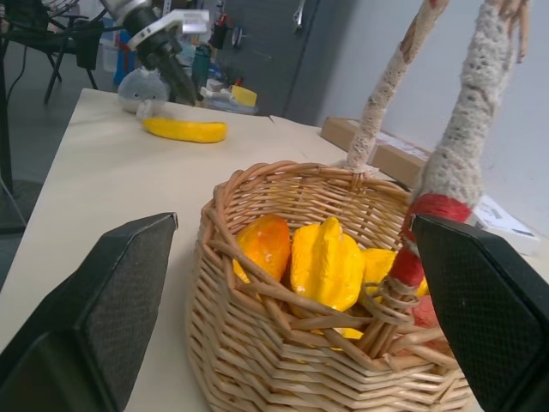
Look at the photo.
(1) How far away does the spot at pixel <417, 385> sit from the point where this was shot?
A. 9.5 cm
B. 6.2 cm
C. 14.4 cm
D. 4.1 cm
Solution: C
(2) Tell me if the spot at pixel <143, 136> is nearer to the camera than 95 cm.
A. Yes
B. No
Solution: A
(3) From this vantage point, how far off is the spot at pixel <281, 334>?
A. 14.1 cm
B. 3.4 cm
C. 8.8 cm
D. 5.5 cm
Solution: A
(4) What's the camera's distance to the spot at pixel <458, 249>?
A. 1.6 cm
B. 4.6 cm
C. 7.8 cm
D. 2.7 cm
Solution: C
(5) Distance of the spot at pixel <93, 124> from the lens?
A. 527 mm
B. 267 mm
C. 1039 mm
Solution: A
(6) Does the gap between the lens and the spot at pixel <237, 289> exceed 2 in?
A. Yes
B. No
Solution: A
